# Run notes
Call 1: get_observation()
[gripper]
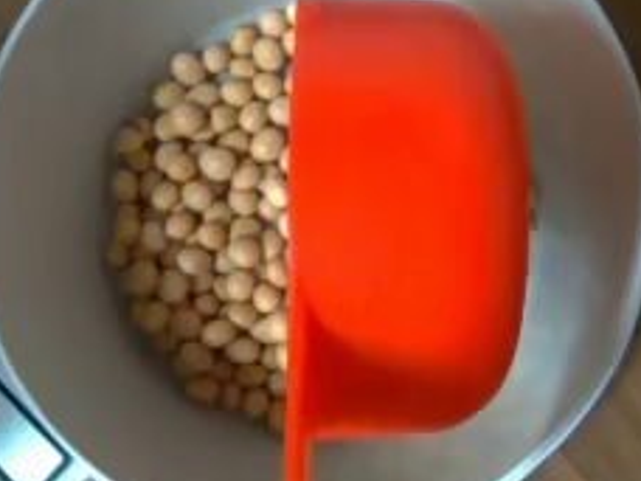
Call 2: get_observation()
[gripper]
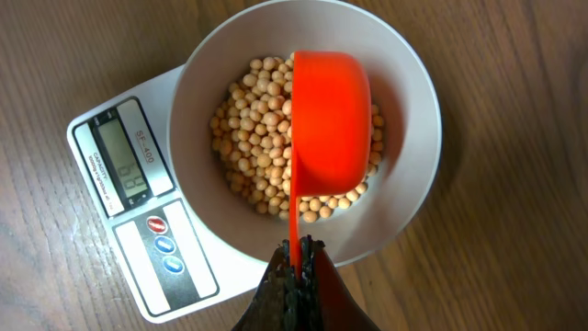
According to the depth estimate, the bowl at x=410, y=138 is 14 cm from the camera.
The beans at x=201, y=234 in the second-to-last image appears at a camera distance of 19 cm.
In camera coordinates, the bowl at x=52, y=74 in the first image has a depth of 17 cm.
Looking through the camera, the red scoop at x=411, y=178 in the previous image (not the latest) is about 10 cm away.
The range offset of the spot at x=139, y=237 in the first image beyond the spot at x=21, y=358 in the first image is 4 cm.
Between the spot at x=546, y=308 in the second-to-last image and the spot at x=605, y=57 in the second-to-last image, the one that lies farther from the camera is the spot at x=546, y=308 in the second-to-last image.
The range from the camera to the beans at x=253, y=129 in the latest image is 16 cm.
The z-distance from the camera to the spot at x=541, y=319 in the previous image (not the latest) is 19 cm.
